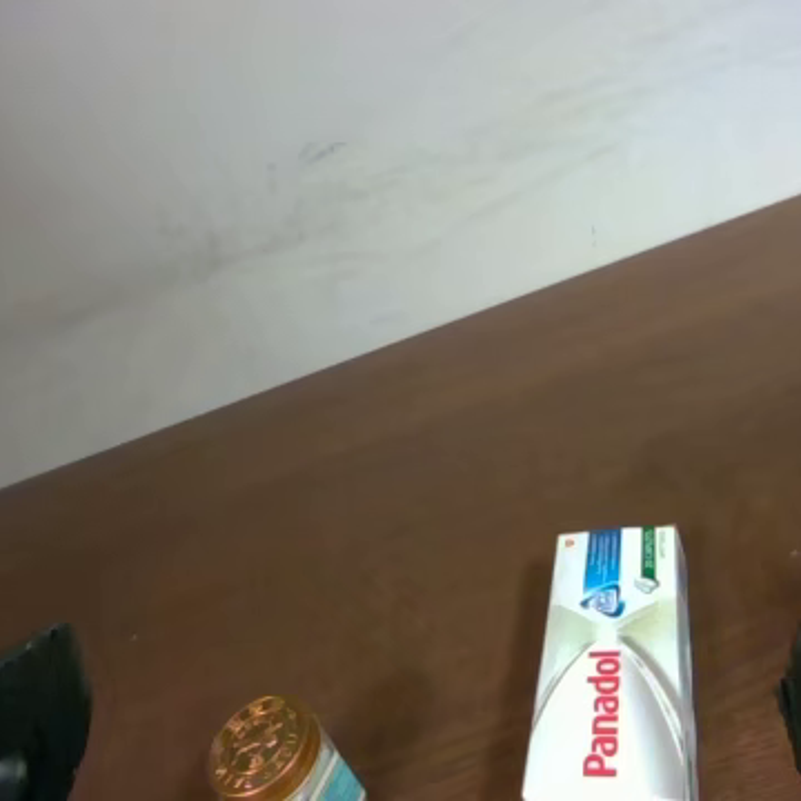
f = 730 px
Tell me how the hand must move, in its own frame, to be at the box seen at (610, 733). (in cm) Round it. Right by 6cm, down by 13cm and forward by 9cm
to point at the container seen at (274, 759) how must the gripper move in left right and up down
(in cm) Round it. Left by 5cm and down by 13cm
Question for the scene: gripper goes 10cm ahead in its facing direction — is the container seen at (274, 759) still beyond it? No
